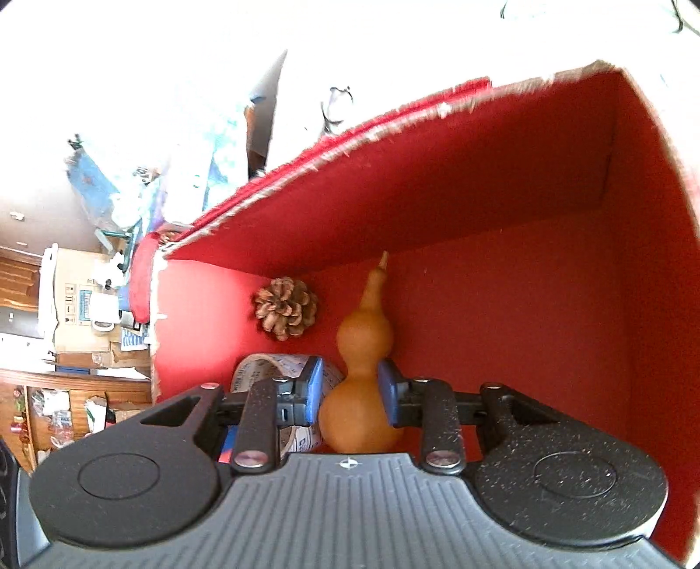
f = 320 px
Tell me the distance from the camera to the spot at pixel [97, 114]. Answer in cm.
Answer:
Approximately 57.7 cm.
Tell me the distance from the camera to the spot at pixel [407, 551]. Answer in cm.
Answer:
Approximately 3.3 cm.
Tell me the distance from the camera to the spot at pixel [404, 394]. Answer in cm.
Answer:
Approximately 9.8 cm.
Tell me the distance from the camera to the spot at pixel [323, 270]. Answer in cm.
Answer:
Approximately 27.6 cm.
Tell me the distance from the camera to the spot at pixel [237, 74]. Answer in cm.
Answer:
Approximately 55.8 cm.
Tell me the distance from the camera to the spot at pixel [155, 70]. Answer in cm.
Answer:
Approximately 50.0 cm.
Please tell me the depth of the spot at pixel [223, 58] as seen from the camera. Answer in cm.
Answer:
Approximately 50.8 cm.
